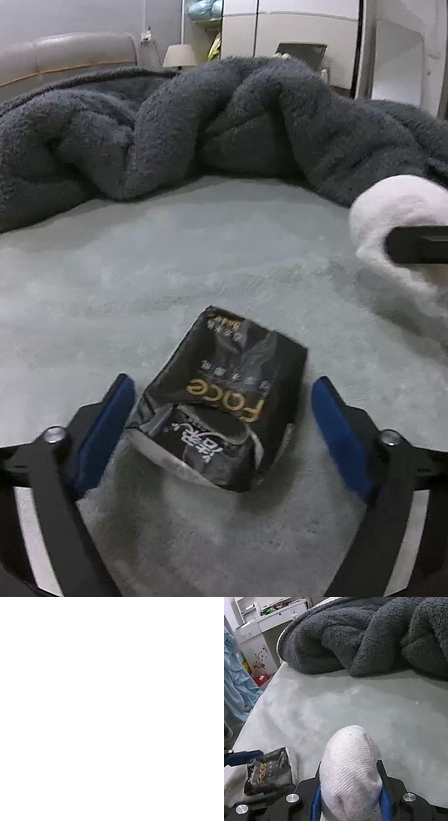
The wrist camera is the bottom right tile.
| range the pack seen at x=270, y=772 to the white dressing table seen at x=267, y=621 | 1.60 m |
| the balled white sock seen at x=351, y=770 → point x=288, y=726 length | 0.21 m |
| point x=288, y=726 depth estimate | 0.28 m |
